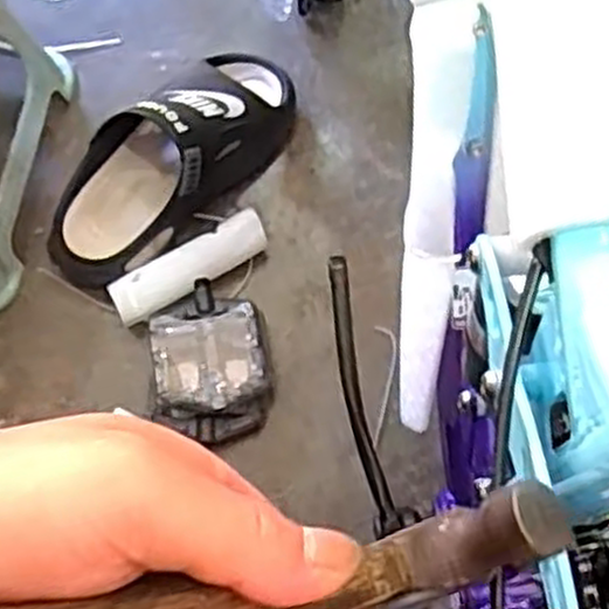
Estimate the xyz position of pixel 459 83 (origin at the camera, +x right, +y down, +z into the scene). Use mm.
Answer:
(85, -121, 487)

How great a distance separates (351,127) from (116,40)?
25.3 cm

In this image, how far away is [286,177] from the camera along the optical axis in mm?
852

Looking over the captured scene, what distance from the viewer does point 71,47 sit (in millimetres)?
892

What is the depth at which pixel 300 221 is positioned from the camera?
2.753ft

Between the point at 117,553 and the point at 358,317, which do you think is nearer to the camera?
the point at 117,553

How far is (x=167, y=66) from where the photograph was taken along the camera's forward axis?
884 millimetres

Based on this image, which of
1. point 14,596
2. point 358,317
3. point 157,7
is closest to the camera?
point 14,596

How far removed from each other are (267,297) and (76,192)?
19.9cm

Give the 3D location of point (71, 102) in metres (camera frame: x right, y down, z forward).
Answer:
(-0.227, -0.197, 0.874)

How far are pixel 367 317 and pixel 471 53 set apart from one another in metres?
0.354

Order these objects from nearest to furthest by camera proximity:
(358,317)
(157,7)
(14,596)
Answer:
(14,596) → (358,317) → (157,7)

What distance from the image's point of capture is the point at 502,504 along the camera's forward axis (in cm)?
25.8

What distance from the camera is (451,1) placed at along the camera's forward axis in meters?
0.480

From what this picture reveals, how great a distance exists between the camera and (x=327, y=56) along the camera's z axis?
89.7cm

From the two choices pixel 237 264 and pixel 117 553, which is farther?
pixel 237 264

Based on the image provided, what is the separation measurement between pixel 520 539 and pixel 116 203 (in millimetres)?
620

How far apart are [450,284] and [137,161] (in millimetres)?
400

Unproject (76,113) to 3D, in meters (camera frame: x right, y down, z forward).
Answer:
(-0.223, -0.186, 0.876)

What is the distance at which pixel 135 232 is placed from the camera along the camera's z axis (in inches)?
30.71

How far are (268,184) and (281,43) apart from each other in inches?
5.99

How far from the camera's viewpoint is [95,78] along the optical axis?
886 millimetres

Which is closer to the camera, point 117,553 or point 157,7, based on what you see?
point 117,553
